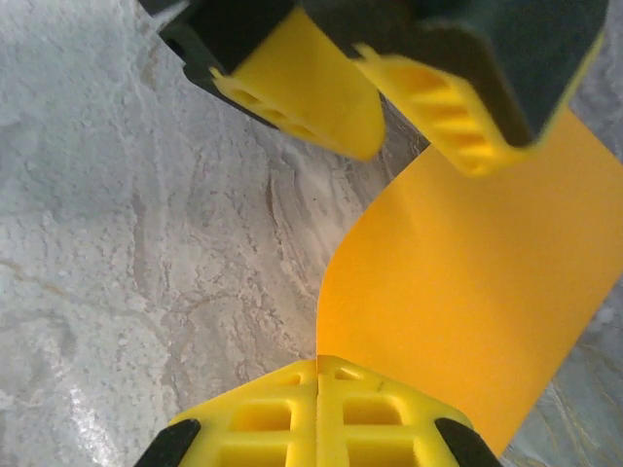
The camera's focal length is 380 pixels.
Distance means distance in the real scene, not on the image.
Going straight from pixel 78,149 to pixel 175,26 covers one hundred six millimetres.
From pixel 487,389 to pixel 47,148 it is two hundred eleven millimetres.
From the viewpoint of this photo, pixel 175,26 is ninety-six millimetres away.
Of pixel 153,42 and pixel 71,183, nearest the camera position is pixel 71,183.
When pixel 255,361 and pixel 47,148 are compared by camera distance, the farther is pixel 47,148.
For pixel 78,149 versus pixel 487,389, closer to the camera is pixel 487,389.
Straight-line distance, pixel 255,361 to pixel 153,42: one hundred seventy-two millimetres.
